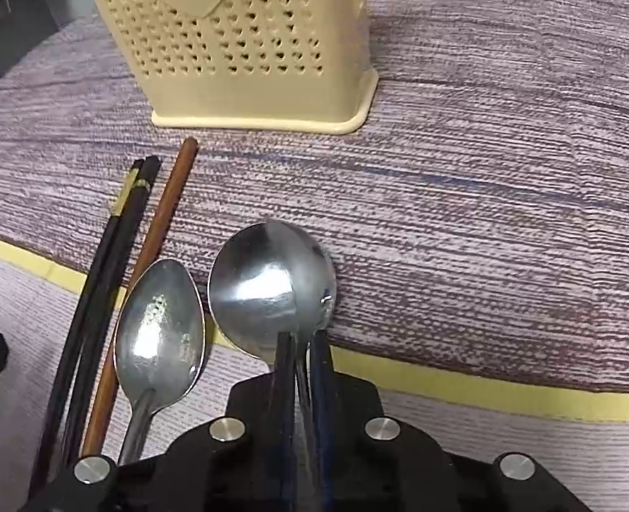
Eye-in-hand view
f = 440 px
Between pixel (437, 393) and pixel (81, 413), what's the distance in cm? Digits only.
13.3

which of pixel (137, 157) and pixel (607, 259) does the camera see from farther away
pixel (137, 157)

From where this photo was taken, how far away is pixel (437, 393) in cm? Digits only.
13.5

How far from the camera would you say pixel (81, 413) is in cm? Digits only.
14.7

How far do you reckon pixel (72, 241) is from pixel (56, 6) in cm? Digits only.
96.5

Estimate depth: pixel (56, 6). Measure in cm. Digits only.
78.7

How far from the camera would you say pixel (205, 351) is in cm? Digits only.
15.8

